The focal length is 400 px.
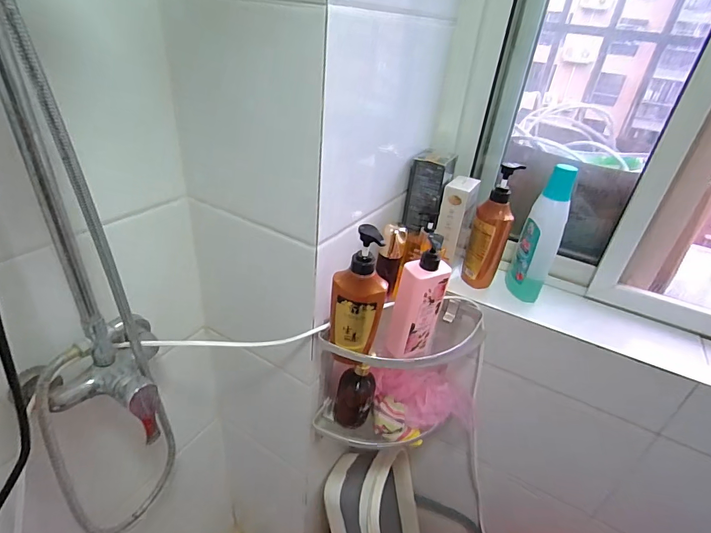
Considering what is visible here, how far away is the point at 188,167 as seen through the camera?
0.69 m

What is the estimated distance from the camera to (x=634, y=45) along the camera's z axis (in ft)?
3.45

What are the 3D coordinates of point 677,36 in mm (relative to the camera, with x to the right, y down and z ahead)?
(771, -549, 971)

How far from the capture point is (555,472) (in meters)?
0.93

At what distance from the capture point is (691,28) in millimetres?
941

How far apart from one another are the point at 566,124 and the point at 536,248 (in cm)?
64.4

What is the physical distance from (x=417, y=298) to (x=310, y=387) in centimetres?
29.4

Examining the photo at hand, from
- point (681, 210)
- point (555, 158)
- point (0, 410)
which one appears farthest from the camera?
point (555, 158)

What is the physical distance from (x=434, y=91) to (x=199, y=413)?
0.89 metres

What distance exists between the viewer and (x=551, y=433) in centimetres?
90.7

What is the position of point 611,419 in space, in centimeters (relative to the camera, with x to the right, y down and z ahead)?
(51.5, 30.9, 79.5)

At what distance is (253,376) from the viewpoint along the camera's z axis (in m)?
1.04

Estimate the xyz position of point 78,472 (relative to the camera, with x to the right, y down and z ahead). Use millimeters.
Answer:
(-486, 363, 702)

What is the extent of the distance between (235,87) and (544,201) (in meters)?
0.56

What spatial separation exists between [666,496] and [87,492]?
3.606 feet

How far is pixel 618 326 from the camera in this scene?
2.700ft

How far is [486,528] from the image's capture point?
42.37 inches

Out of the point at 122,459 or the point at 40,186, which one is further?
the point at 122,459

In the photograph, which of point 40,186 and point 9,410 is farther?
point 9,410

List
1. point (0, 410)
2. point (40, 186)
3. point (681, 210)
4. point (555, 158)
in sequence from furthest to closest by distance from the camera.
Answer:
point (555, 158)
point (681, 210)
point (0, 410)
point (40, 186)

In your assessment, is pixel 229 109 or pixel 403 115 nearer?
pixel 229 109

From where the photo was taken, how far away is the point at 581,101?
3.785ft

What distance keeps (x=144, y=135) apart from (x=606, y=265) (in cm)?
86.6
